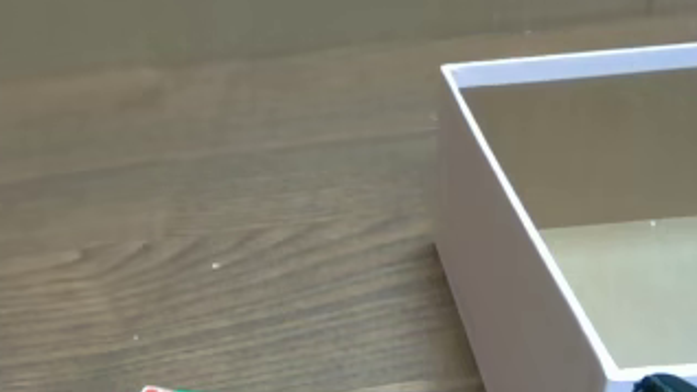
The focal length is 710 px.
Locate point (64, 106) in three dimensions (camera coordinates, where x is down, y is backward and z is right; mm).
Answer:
(-71, -541, -224)

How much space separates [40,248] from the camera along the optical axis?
39.4 centimetres

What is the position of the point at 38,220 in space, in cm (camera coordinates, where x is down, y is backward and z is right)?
(1.5, -41.9, -18.8)

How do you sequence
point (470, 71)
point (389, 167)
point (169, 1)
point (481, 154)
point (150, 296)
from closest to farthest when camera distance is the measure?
point (481, 154) → point (470, 71) → point (150, 296) → point (389, 167) → point (169, 1)

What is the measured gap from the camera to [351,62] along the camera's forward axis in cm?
59.0

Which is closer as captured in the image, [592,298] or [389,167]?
[592,298]

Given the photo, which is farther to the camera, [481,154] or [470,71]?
[470,71]

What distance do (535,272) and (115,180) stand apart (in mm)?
304

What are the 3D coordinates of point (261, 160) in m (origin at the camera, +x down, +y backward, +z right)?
(-0.023, -0.466, -0.057)

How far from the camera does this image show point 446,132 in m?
0.340

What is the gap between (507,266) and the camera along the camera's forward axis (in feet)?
0.863

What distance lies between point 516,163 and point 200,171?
0.202 m

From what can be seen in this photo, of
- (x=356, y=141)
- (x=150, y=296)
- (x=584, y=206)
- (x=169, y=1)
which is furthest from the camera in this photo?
(x=169, y=1)

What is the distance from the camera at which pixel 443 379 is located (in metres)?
0.314

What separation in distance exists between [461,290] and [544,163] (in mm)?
82

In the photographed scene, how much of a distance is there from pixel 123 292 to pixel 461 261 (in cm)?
17.1

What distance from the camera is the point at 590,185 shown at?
1.250 feet

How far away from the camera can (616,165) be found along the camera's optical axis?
377 millimetres

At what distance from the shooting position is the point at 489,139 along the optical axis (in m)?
0.357

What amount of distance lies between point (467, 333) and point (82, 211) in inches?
9.46

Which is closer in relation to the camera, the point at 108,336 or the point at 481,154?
the point at 481,154

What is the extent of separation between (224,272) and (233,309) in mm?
29

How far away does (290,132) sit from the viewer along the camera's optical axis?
495 millimetres
